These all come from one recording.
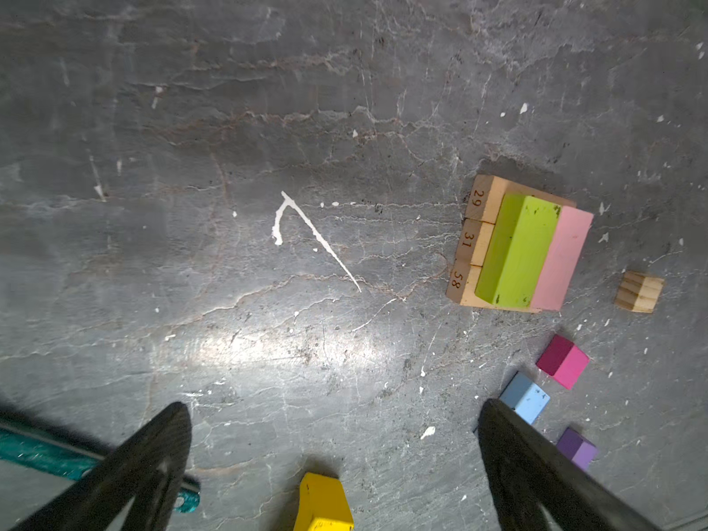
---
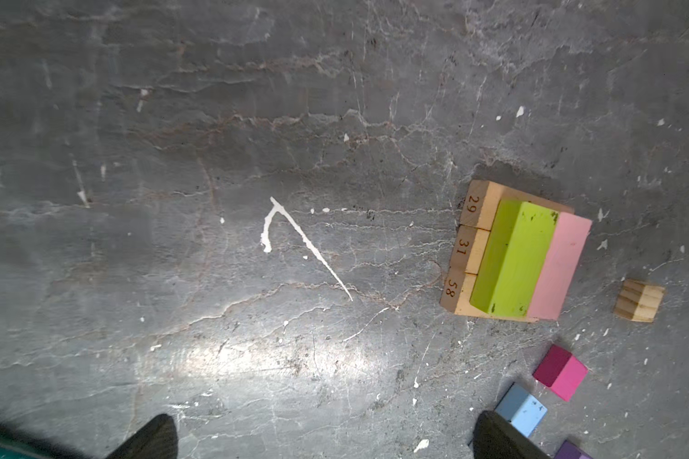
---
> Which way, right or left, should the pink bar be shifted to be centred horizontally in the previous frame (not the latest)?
Left
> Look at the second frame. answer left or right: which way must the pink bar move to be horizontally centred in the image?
Left
